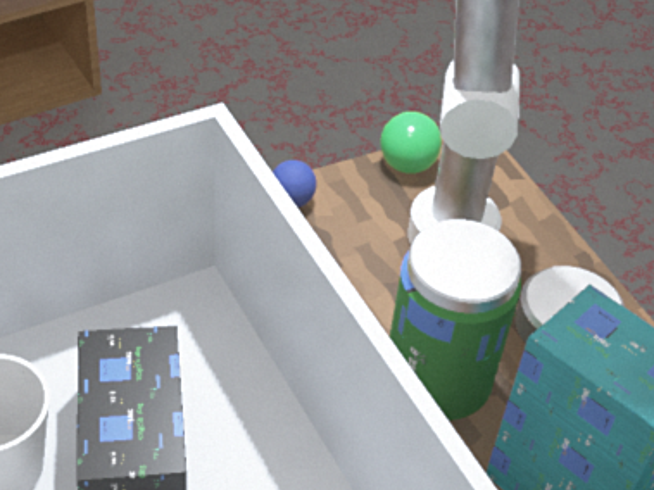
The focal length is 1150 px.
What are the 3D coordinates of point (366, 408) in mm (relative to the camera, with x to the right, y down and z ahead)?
(26, 108, 764)

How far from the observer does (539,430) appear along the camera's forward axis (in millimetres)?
782

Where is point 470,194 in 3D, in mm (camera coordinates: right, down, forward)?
(118, -42, 952)

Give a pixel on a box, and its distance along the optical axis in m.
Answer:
(596, 420), 0.733 m

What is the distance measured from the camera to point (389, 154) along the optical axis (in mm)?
1054

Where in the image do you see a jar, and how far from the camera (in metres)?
(456, 311), 0.795 metres

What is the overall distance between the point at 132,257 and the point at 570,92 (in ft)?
5.565

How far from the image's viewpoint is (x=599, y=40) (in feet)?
8.460

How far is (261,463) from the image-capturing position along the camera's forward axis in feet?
2.783

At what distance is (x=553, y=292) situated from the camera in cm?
94.3

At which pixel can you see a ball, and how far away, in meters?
(295,182), 1.008 meters

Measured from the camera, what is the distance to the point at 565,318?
75.2 centimetres

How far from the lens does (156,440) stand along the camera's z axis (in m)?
0.780

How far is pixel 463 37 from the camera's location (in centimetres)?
84.9
